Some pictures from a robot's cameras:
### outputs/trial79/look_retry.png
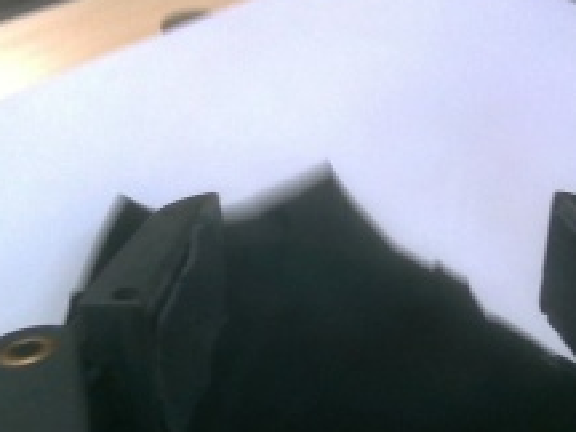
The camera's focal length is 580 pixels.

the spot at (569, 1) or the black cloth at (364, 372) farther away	the spot at (569, 1)
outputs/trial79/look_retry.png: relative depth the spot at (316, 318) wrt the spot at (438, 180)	-6 cm
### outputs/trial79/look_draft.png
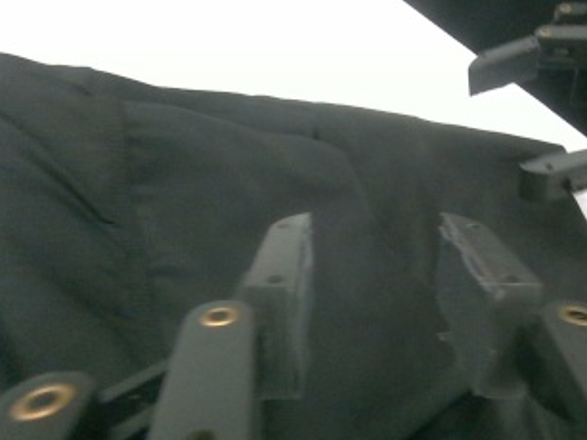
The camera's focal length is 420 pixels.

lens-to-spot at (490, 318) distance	7 cm
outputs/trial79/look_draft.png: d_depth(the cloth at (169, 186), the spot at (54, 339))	4 cm
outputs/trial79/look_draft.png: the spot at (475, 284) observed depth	8 cm
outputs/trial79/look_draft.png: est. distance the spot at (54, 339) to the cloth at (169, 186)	7 cm
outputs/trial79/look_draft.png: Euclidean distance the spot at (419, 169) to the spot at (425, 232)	5 cm
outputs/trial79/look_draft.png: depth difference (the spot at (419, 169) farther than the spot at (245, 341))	18 cm
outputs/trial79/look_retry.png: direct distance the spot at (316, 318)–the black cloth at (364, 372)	3 cm
